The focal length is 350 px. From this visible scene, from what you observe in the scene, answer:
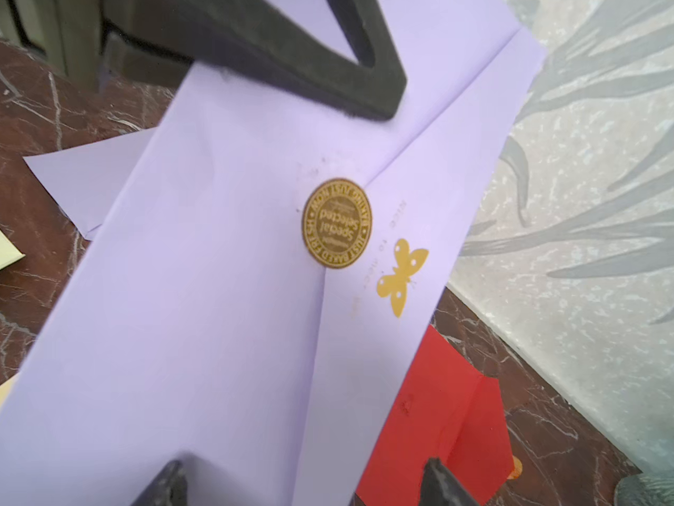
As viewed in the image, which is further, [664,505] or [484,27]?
[664,505]

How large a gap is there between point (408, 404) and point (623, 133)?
13.55 inches

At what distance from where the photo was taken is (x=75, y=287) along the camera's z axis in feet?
0.23

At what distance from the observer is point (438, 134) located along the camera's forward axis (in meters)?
0.14

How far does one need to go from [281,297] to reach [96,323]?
0.05 meters

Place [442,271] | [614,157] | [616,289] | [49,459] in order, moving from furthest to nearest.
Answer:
[616,289]
[614,157]
[442,271]
[49,459]

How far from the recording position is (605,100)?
401 millimetres

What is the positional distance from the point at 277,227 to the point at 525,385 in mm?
499

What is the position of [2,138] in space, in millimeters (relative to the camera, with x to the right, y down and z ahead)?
(-350, -111, 342)

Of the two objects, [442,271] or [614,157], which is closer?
[442,271]

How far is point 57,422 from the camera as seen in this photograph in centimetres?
7.1

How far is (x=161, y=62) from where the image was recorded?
0.08 meters

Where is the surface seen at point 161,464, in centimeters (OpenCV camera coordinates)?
(-4.4, 4.9, 8.2)

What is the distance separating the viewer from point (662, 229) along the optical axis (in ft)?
1.39

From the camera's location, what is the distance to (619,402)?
0.52m

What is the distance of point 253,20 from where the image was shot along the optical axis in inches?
3.02

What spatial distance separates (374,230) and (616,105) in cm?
40.6

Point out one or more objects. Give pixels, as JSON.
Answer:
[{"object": "gold butterfly", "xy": [401, 276]}, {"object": "round gold sticker", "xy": [336, 223]}]
